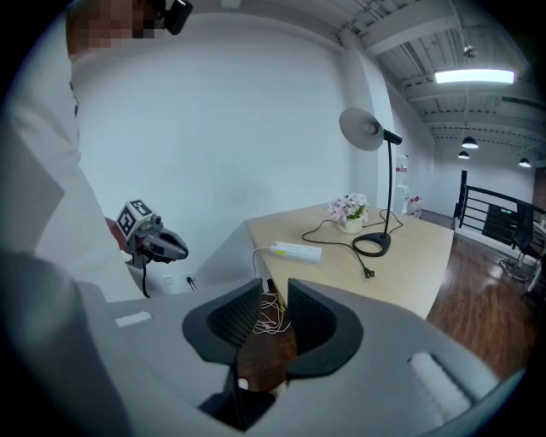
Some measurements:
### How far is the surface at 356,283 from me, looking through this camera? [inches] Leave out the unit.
12.4

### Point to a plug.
368,274

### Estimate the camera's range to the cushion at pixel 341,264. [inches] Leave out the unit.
Can't see any cushion

